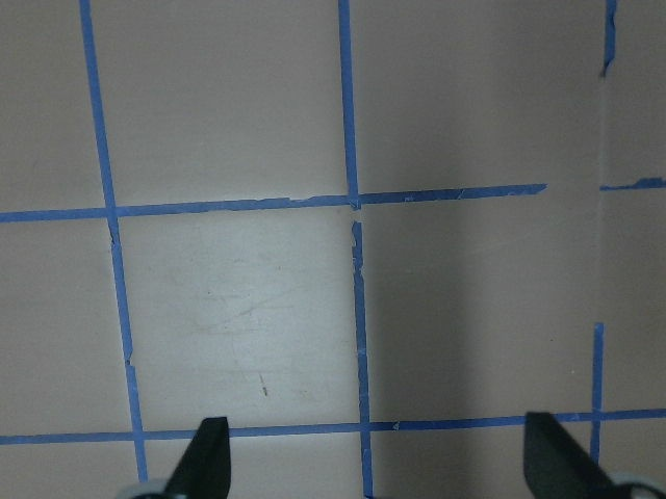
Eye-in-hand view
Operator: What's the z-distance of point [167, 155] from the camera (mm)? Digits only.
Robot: 466
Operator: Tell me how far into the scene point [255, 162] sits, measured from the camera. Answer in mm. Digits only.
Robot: 466
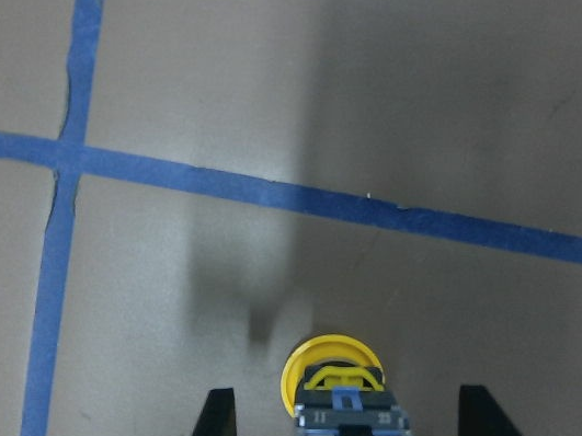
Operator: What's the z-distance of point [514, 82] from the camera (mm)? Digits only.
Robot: 182
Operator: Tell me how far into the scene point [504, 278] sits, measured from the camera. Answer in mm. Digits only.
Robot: 190
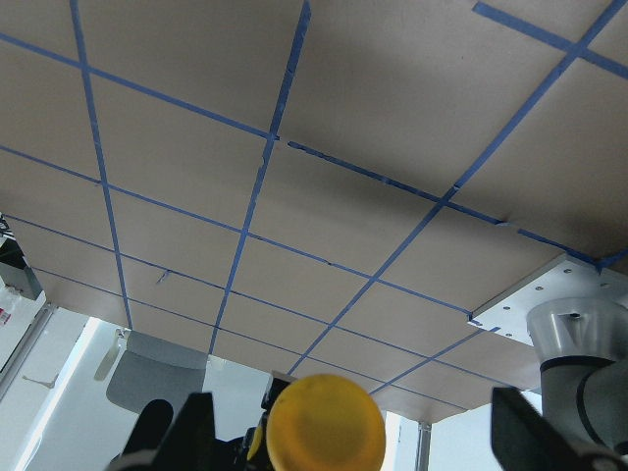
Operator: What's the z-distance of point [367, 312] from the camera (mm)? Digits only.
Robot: 908
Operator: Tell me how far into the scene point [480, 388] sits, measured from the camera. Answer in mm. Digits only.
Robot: 1108
